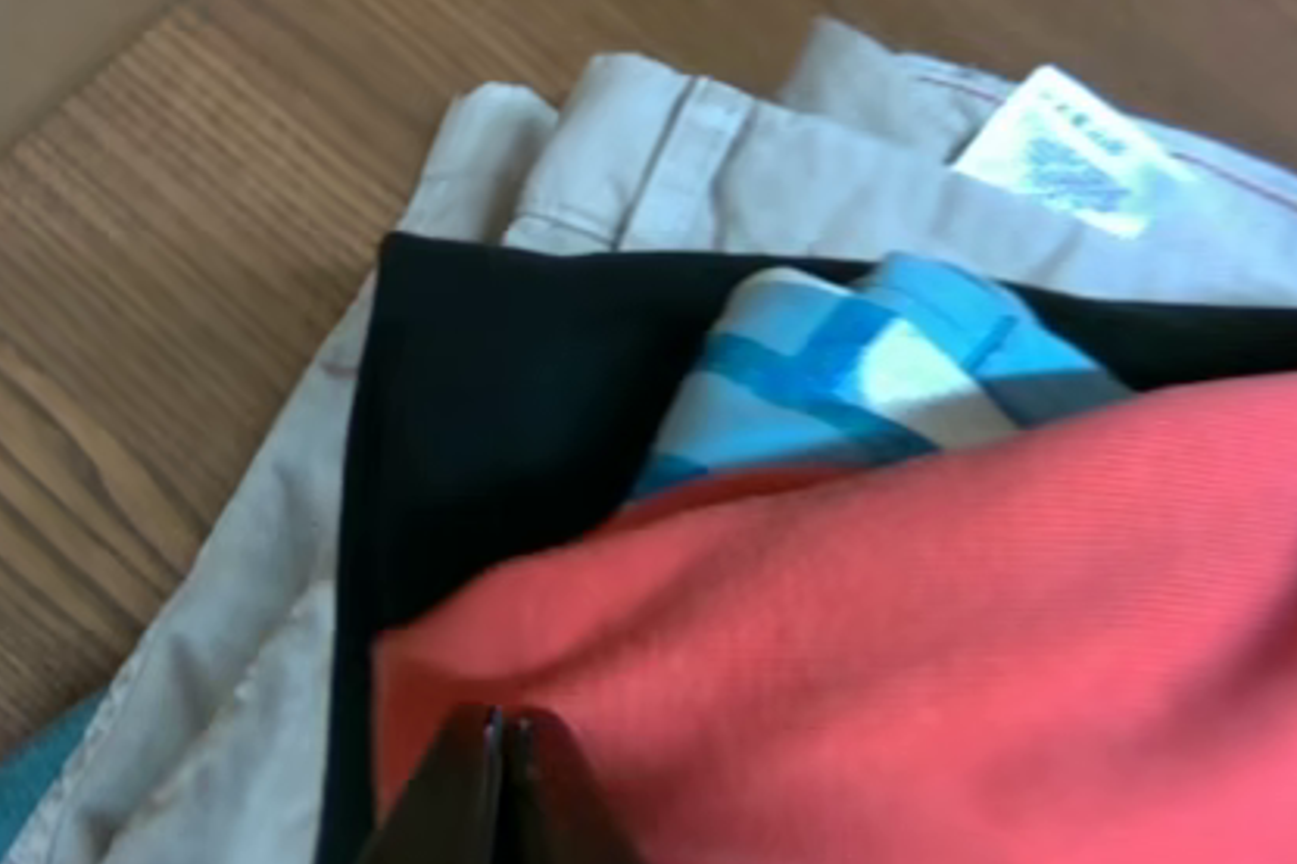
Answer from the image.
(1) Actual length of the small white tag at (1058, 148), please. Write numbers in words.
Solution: four centimetres
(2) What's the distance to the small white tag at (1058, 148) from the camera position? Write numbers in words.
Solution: twenty centimetres
